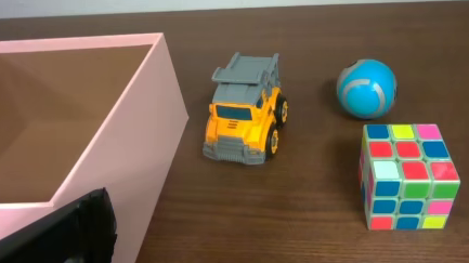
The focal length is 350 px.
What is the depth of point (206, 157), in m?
0.335
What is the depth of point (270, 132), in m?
0.313
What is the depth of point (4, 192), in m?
0.314
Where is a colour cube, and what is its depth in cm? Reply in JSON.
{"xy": [408, 174], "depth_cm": 23.4}
